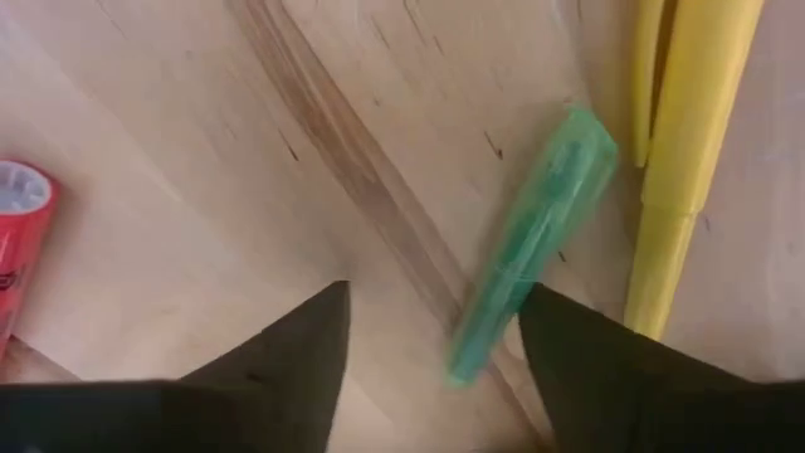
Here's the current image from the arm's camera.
Which way should the gripper drift, right or left, to steer clear of the green marker seen at (528, 239)? Left.
From the viewpoint of someone looking back toward the camera, is the yellow marker seen at (686, 176) right of the green marker seen at (528, 239)? No.
Suppose the yellow marker seen at (686, 176) gets nudged to the right in the picture; would it end up more centred? No.
